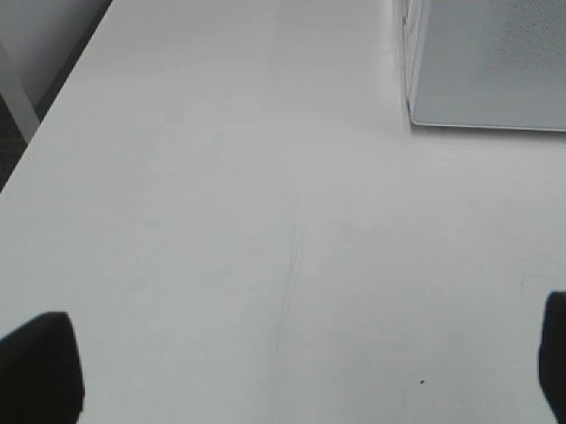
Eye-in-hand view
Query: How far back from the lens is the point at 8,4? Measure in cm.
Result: Around 56.7 centimetres.
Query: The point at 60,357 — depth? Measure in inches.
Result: That's 4.5 inches.
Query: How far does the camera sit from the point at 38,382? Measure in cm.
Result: Depth: 10.7 centimetres.
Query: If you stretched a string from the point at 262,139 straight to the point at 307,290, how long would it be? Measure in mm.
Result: Just about 172 millimetres.
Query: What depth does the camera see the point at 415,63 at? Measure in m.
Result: 0.482 metres or so.
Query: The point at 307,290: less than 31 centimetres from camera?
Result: No.
